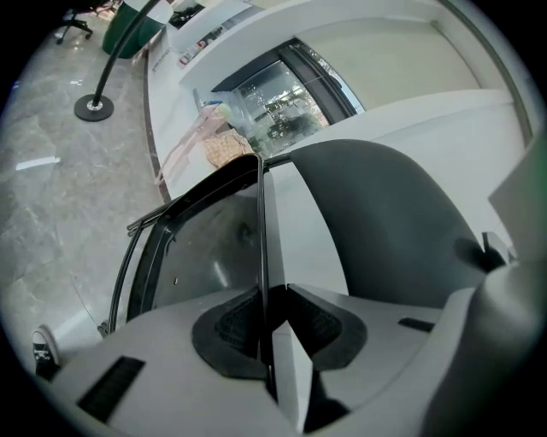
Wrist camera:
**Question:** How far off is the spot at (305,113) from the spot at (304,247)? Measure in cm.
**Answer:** Roughly 77 cm.

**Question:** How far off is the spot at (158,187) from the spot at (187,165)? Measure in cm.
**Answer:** Roughly 31 cm.

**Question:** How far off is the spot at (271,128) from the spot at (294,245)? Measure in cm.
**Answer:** Roughly 72 cm.

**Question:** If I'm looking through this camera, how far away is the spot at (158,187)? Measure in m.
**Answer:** Estimated at 0.63 m.

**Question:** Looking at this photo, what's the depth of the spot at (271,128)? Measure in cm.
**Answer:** 72 cm.

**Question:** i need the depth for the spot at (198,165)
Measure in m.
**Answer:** It's about 0.52 m away.

